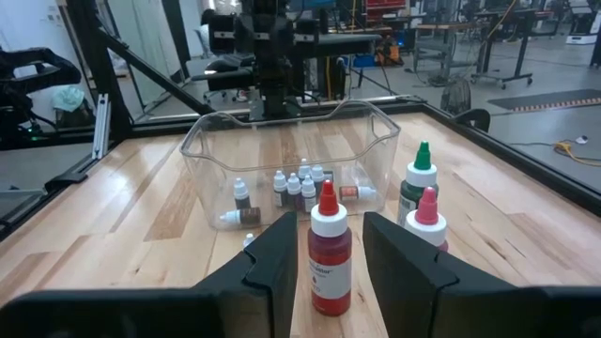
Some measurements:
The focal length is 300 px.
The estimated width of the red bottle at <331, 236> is 0.031 m.
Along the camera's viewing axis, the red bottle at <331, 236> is 0.221 m out.
